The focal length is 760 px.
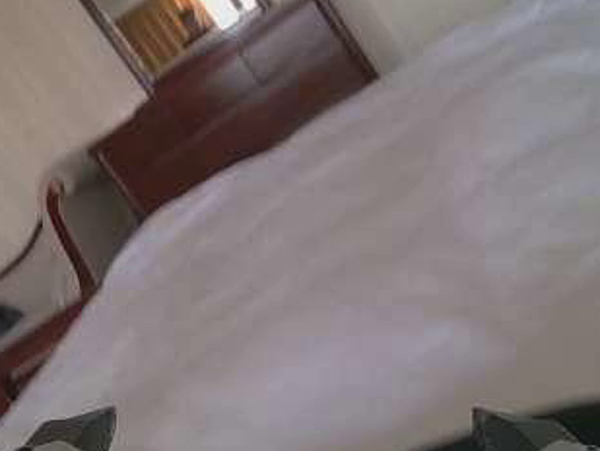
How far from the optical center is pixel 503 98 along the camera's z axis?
75.6 centimetres

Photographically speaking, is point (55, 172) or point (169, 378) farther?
point (55, 172)

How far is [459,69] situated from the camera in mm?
1072

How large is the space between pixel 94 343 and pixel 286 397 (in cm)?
54.6

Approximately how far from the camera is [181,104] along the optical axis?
3.07 m

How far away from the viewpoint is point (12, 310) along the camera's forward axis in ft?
12.17

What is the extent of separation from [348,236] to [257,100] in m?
2.38

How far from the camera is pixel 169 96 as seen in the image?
306.2 cm

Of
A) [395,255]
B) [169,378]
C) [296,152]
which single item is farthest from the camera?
[296,152]

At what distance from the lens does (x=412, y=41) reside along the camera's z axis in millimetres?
3366

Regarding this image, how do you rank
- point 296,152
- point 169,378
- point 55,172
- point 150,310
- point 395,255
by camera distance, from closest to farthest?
1. point 395,255
2. point 169,378
3. point 150,310
4. point 296,152
5. point 55,172

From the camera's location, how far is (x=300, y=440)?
46.2cm

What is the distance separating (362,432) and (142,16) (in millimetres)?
3208

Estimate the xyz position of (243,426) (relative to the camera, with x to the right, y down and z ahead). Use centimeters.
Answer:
(-3.8, 13.6, 51.0)

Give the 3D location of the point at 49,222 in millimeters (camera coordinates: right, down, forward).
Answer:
(-980, -9, 2942)

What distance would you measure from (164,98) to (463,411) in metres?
2.81

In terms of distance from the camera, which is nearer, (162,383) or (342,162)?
(162,383)

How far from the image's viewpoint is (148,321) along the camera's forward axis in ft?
2.86

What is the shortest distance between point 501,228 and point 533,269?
2.80 inches

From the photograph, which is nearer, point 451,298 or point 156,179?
point 451,298

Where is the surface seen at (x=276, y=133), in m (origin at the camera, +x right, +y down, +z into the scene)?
(-0.096, -0.366, 3.072)

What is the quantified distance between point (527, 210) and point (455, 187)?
124mm

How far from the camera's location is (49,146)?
3.62m
